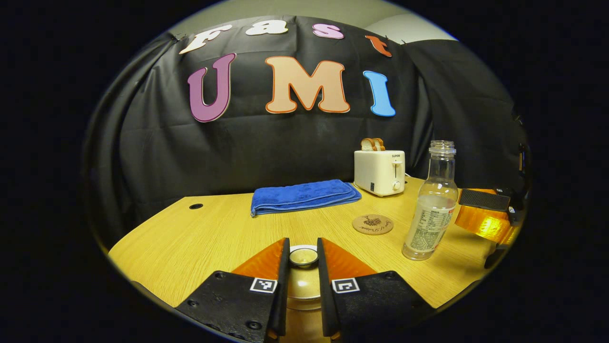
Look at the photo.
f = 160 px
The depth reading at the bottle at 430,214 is 13.0 centimetres.
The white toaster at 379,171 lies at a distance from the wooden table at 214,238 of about 50.5 centimetres.
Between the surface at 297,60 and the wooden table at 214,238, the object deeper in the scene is the surface at 297,60.
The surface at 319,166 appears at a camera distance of 63.9 centimetres.
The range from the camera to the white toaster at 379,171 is 45.0 centimetres.
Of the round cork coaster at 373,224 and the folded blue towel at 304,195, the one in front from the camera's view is the round cork coaster.
